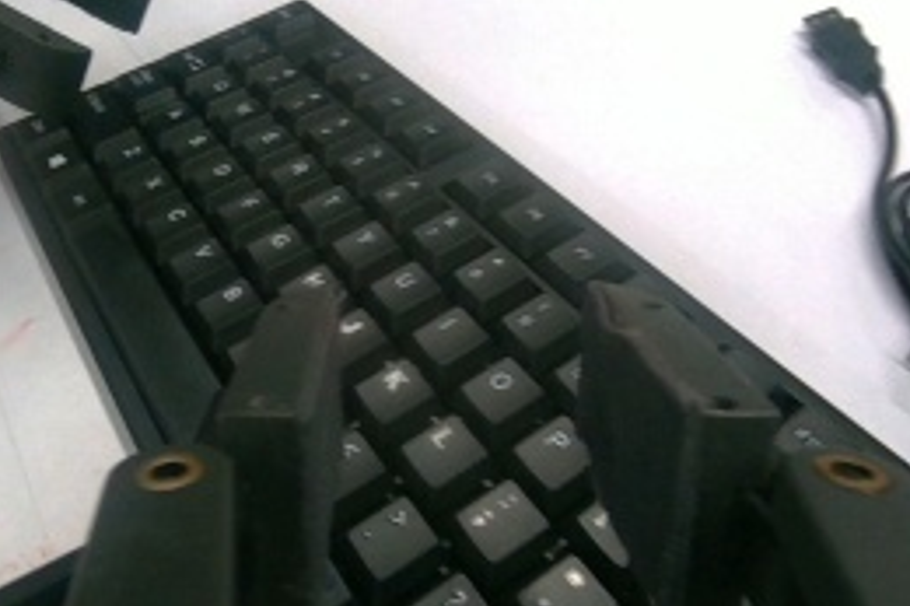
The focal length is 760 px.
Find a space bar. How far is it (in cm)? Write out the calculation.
Location: (176, 383)
Opposite edges: (94, 353), (172, 306)
Apparent size = sqrt((172 - 94)^2 + (353 - 306)^2) = 91 px
Physical size: about 2.3 cm
Depth = focal length * physical size / apparent size = 760 * 2.3 / 91 = 19.2 cm
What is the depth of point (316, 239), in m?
0.207
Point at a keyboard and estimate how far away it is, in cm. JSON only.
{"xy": [257, 173], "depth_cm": 22.9}
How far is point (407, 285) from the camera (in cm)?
18.9
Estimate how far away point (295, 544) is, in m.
0.076
